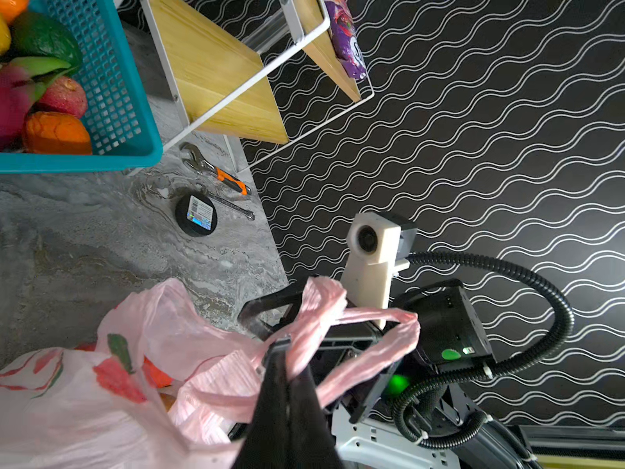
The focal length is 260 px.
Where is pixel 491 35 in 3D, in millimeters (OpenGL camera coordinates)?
(341, 356, -512)

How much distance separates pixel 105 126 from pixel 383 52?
568 mm

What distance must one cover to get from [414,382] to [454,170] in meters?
0.440

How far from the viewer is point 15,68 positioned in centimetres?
24.0

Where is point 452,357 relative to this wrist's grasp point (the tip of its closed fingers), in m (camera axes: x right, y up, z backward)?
(0.134, -0.057, -0.158)

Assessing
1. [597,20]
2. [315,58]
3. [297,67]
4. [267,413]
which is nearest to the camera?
[267,413]

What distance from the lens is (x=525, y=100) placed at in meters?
0.511

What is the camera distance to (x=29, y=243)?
27.0 cm

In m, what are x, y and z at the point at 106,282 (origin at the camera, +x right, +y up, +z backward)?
(-0.274, -0.060, -0.330)

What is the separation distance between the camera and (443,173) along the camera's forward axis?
0.582 meters

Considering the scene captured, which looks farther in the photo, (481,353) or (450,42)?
(450,42)

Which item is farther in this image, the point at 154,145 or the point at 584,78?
the point at 584,78

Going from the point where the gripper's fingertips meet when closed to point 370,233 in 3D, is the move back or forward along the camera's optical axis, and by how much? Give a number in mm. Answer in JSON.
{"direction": "forward", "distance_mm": 111}

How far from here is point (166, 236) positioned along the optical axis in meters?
0.425

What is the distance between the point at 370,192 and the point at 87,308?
0.570 meters

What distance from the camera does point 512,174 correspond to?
0.538m

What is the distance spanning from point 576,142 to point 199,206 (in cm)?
68.6

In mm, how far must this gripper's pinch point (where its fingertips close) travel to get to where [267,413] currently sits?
31

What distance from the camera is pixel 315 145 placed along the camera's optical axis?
0.682 metres

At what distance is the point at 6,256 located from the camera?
0.251 m

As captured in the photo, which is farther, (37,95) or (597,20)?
(597,20)

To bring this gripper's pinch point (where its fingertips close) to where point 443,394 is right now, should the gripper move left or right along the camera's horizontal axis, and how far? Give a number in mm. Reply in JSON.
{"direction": "right", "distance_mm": 155}

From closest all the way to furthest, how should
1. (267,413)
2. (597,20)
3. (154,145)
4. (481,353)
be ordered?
(267,413)
(481,353)
(154,145)
(597,20)

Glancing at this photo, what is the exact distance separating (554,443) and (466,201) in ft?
1.580

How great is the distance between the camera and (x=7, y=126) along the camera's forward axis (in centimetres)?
22.3

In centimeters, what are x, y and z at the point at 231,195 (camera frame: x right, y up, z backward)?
(-19.5, 8.9, -60.6)

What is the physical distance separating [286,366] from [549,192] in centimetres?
63.4
